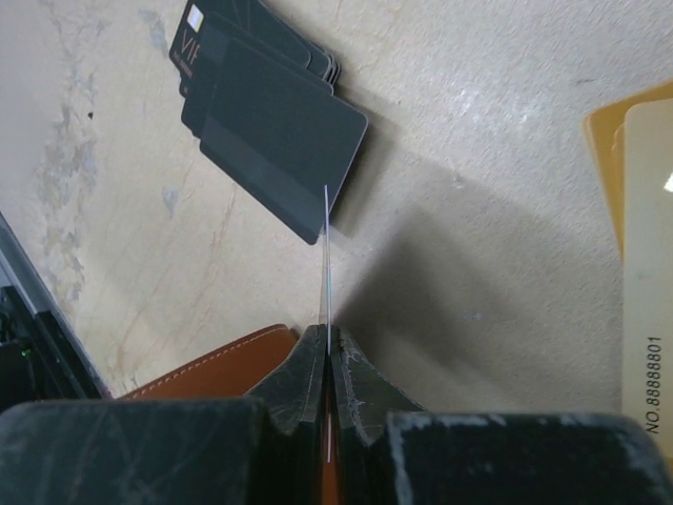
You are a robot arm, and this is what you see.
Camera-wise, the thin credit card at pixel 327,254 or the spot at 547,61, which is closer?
The spot at 547,61
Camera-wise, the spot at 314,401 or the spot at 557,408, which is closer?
The spot at 314,401
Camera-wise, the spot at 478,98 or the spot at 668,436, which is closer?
The spot at 668,436
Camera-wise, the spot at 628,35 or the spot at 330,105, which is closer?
The spot at 628,35
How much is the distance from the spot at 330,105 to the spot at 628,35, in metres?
0.092m
